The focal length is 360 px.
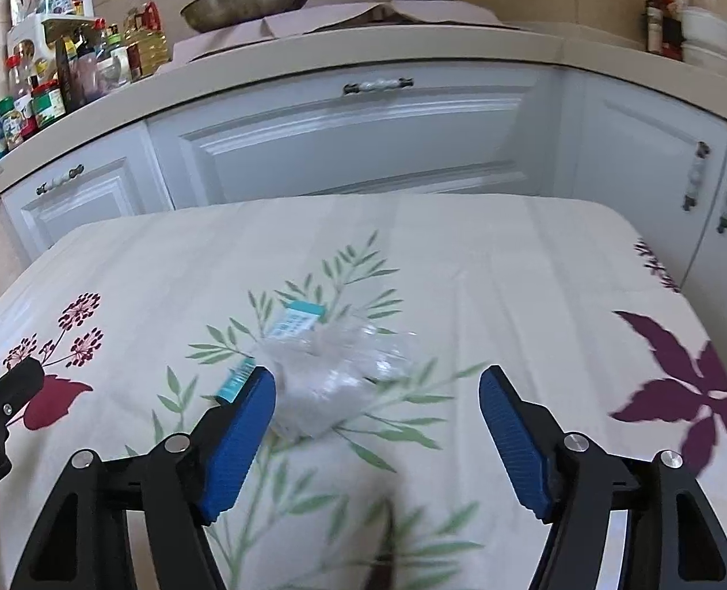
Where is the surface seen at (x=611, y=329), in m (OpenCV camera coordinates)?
(0.151, 0.023, 0.178)

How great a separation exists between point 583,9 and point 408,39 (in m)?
0.52

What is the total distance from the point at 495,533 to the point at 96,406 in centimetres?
23.6

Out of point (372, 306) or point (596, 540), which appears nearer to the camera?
point (596, 540)

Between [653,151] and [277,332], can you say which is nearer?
[277,332]

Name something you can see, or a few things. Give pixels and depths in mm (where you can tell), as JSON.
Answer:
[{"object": "flowered tablecloth", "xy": [521, 280], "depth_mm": 224}, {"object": "beige counter", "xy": [320, 50], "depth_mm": 453}, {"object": "crumpled clear plastic wrapper", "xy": [337, 378]}]

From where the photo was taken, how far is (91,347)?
0.720 ft

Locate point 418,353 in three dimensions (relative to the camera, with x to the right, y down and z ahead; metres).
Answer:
(0.029, 0.032, 0.190)

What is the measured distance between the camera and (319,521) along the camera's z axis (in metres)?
0.13

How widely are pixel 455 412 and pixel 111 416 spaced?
0.20m

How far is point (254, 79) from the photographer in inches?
18.03

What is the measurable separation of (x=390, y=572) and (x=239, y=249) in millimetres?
266

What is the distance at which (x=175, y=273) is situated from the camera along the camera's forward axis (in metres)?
0.28

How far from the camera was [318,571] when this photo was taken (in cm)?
10.8

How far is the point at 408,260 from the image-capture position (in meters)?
0.26

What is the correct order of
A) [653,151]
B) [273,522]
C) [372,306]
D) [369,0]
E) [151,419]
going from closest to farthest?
[273,522], [151,419], [372,306], [653,151], [369,0]

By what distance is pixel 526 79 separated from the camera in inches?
21.89

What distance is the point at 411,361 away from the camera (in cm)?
18.5
